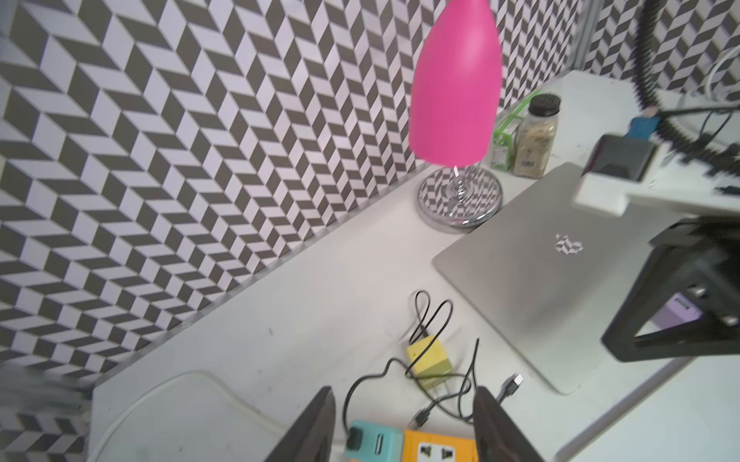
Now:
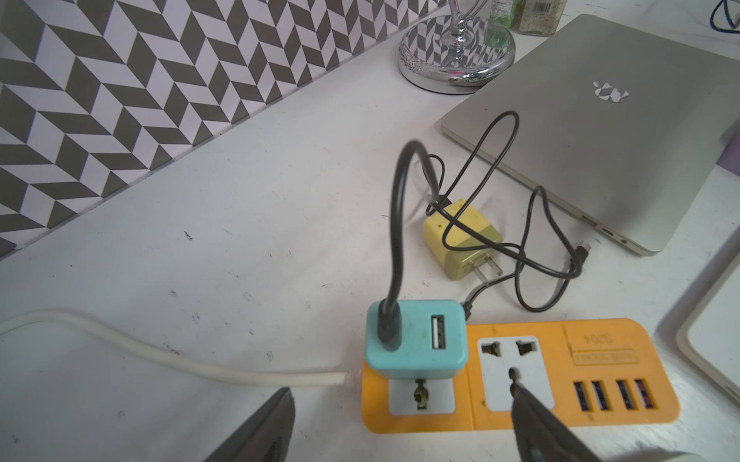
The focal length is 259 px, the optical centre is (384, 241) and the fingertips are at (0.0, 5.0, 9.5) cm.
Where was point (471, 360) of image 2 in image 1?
[406, 457]
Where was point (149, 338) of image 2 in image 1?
[246, 400]
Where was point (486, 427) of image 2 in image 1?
out of view
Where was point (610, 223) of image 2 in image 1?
[538, 364]
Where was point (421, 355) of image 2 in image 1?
[370, 453]
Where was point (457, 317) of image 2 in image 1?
[390, 437]
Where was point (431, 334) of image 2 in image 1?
[376, 445]
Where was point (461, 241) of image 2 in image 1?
[420, 371]
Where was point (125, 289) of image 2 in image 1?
[235, 364]
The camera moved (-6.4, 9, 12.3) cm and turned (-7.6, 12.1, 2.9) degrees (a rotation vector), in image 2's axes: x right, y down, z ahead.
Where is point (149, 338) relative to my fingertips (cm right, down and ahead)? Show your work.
Same point in image 1: (246, 400)
Lens distortion: small, but non-square pixels can throw off triangulation
Depth ≈ 19.1 cm
Right of the camera ≈ -17.4 cm
Down from the camera ≈ 6.7 cm
Offset = (right, down, depth) - fingertips = (-17.4, 6.7, 19.1) - (0.0, 5.0, 9.5) = (-17.4, 1.7, 9.6) cm
Between the fingers? no
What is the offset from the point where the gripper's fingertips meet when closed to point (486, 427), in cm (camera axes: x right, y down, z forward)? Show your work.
Same point in image 1: out of view, so can't triangulate
Depth ≈ 12.8 cm
Right of the camera ≈ 5.0 cm
Down from the camera ≈ 8.6 cm
Offset = (right, down, depth) - fingertips = (5.0, 8.6, 12.8) - (0.0, 5.0, 9.5) = (5.0, 3.6, 3.3) cm
Between the fingers? no
